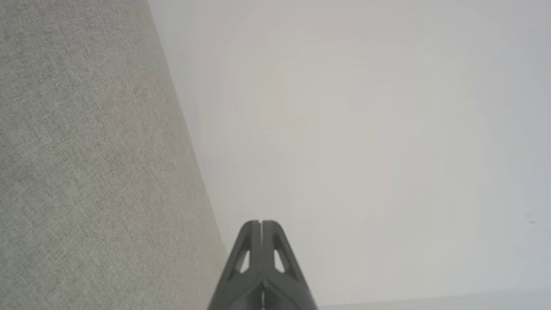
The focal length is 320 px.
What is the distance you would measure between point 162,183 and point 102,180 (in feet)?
0.284

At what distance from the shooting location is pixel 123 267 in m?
0.223

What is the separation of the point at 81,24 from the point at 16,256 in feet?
0.551

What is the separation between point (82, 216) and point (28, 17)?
0.401 ft

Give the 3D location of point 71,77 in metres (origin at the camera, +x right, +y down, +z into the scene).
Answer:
(-0.135, -0.051, 0.209)

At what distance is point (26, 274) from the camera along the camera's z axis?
0.152m

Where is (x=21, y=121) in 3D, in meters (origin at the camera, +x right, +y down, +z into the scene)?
(-0.136, -0.018, 0.166)

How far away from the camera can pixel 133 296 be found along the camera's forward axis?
228mm

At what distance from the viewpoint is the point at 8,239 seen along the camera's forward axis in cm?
14.7

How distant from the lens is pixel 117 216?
228mm

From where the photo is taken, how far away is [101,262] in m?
0.204

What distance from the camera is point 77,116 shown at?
0.208 meters

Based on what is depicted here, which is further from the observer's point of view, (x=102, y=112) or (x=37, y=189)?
(x=102, y=112)

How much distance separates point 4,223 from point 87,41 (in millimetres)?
146

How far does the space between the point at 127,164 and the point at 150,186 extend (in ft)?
0.112

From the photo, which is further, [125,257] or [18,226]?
[125,257]

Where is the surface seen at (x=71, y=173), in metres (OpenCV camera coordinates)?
(-0.126, 0.011, 0.193)

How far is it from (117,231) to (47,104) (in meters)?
0.096

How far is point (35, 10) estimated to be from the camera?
189 millimetres

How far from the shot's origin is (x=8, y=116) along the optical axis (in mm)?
158
